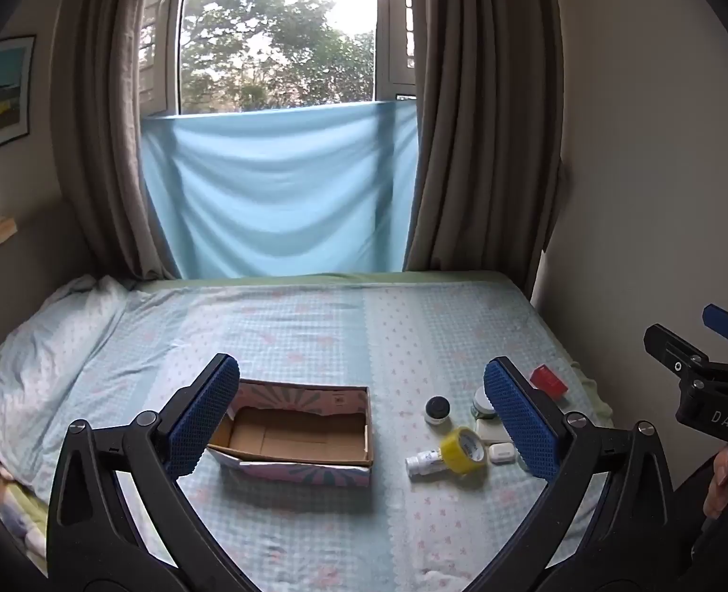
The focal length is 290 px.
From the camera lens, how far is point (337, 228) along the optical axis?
3.811 ft

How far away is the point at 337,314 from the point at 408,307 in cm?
22.3

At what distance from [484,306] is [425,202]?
0.395 metres

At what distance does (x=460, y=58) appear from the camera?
617mm

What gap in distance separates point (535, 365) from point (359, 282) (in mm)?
638

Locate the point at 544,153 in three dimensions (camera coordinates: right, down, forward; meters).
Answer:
(0.619, -0.473, 0.761)

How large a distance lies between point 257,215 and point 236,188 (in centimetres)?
14.7

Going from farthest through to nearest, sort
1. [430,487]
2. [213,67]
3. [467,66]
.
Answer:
[213,67] > [467,66] > [430,487]

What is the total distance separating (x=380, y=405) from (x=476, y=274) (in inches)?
24.86

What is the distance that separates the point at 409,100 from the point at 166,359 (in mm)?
1211

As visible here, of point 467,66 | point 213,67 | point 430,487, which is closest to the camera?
point 430,487

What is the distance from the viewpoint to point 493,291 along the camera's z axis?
94.6 centimetres

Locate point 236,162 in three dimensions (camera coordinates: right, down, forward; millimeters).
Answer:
(-511, -524, 989)

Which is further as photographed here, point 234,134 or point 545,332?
point 234,134

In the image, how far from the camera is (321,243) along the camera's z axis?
1199 millimetres

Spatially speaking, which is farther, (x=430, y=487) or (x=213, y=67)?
(x=213, y=67)

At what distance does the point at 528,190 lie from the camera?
0.845 m

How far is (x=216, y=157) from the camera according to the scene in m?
0.968

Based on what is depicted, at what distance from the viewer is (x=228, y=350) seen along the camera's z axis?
780 mm

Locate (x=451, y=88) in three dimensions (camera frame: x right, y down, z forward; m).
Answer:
(0.264, -0.611, 0.674)

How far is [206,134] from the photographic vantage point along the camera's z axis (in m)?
0.910

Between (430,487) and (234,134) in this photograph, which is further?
(234,134)

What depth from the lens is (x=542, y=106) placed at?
658mm
